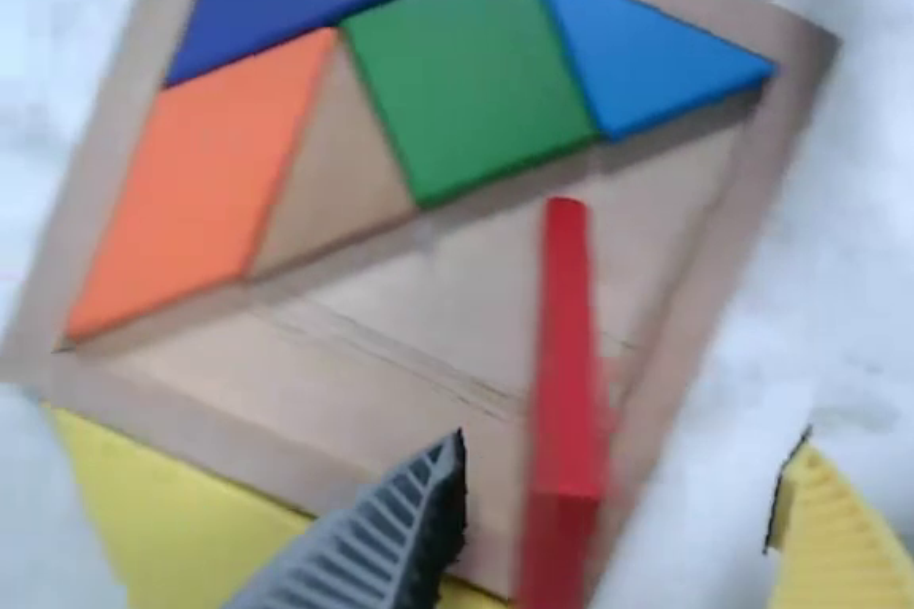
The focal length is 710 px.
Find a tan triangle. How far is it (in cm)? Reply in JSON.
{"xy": [327, 181], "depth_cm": 13.5}
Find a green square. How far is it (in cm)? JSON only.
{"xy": [468, 76], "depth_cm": 13.4}
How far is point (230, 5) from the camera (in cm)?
13.3
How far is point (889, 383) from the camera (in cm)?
14.5
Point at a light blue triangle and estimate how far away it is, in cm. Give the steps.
Pixel: (635, 48)
Edges: (600, 129), (655, 8)
Size in the image = √((655 - 600)² + (129 - 8)²) = 133 px
Real size ≈ 2.5 cm
Depth = focal length · real size / size in the image = 710 · 2.5 / 133 = 13.3 cm
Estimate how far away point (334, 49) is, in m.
0.134
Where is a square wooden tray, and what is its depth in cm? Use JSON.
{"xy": [748, 221], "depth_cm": 14.1}
